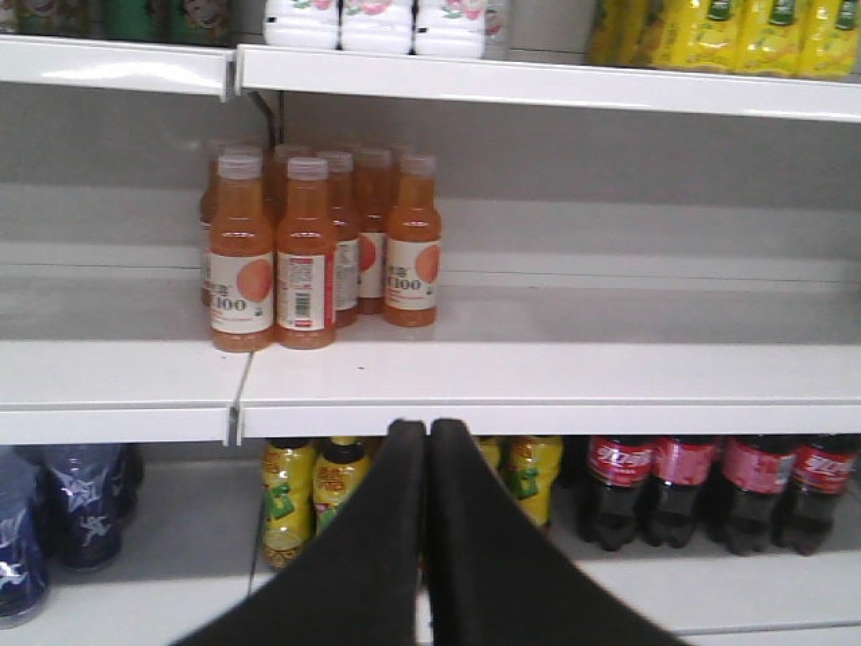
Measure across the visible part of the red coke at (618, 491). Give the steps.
Actual size ≈ 6.3 cm
Edges: (587, 487), (637, 494)
Apparent size = √((637 - 587)² + (494 - 487)²) = 50 px
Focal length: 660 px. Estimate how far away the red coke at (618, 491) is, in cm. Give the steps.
Distance = focal length · actual size / apparent size = 660 · 6.3 / 50 = 83.2 cm
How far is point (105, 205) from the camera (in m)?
0.849
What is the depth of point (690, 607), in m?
0.803
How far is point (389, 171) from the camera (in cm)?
77.9
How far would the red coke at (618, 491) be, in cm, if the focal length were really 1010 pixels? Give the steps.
Distance = focal length · actual size / apparent size = 1010 · 6.3 / 50 = 127.3 cm
